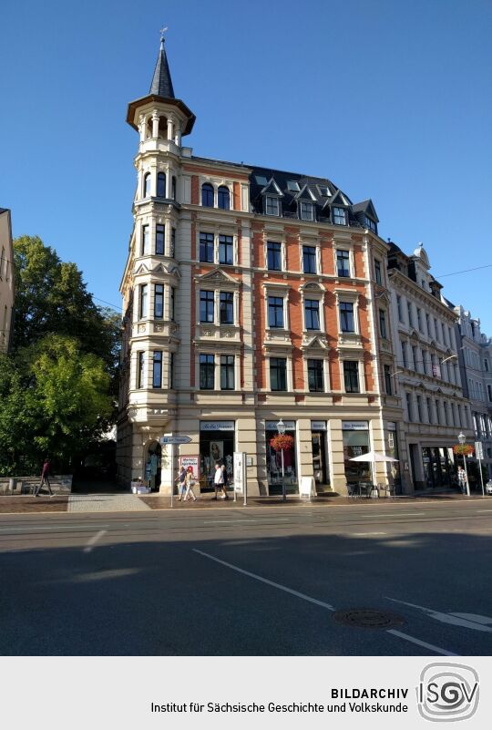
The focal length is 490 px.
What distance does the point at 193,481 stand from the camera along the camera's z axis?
25578 mm

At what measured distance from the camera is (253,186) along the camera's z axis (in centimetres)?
3381

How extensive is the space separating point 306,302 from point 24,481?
19.2 m

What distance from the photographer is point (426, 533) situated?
12594 millimetres

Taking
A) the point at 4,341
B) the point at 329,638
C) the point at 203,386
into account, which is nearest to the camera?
the point at 329,638

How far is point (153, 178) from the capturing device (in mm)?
28672

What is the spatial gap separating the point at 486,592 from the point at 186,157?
29.2 m

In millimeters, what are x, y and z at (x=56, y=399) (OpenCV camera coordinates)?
(-9969, 1817, 25672)

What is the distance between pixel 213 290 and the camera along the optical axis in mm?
29250

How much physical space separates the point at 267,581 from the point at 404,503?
19.6m

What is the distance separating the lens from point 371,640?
461 cm

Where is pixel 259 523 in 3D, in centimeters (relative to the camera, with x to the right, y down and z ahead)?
(40, 486, 1498)

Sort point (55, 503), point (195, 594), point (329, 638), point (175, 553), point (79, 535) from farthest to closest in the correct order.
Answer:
point (55, 503) > point (79, 535) > point (175, 553) > point (195, 594) > point (329, 638)

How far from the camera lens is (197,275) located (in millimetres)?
29016

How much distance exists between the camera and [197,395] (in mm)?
27469

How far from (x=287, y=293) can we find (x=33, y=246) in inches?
763

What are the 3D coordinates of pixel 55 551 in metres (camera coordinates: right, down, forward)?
(-3.67, 3.59, 9.41)

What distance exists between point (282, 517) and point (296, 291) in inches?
689

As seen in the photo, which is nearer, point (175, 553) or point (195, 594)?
point (195, 594)

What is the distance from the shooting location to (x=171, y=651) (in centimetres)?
429

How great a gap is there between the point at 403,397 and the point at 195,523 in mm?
25129

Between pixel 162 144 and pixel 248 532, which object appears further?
pixel 162 144

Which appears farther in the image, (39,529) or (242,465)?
(242,465)
